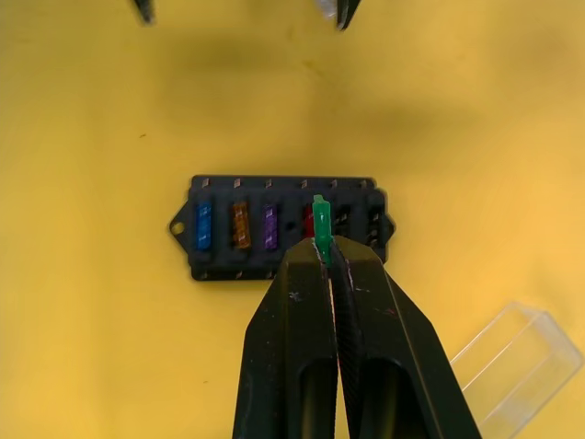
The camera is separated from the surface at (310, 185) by 6.8 inches.
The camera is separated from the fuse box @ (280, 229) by 6.5 inches.
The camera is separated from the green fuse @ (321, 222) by 3.7 inches.
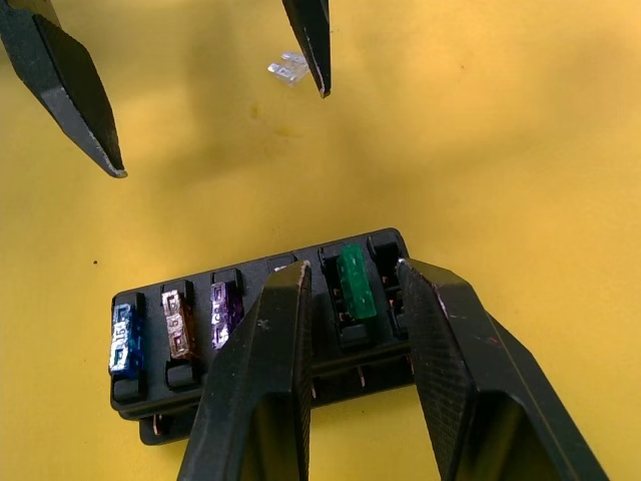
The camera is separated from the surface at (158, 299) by 4.8 inches.
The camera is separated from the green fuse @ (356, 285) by 4.2 inches.
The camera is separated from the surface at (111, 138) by 5.1 inches.
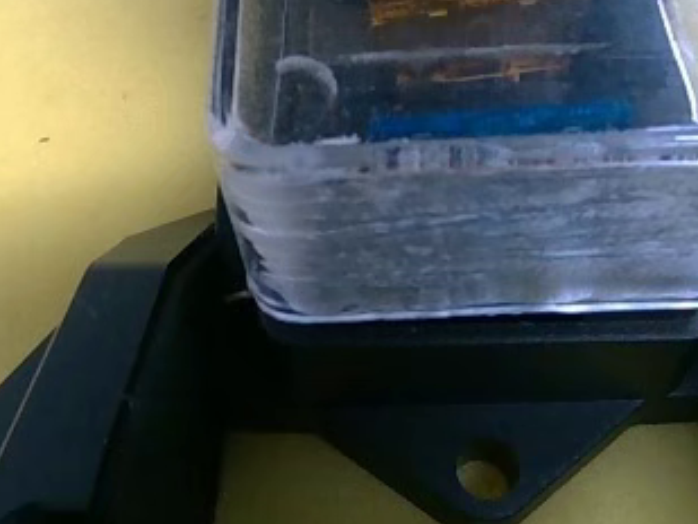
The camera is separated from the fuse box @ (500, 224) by 2.3 inches.
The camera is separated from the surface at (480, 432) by 3.1 inches.
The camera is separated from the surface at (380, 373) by 3.0 inches.
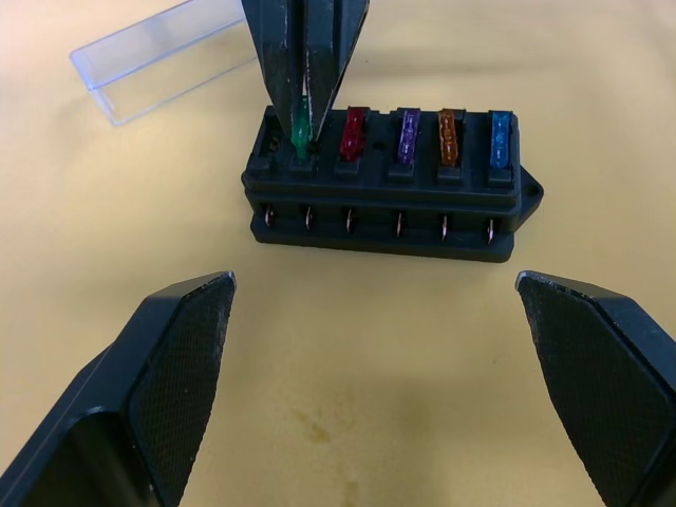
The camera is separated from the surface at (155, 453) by 2.5 inches.
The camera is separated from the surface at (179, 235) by 6.6 inches.
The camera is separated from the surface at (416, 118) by 5.6 inches.
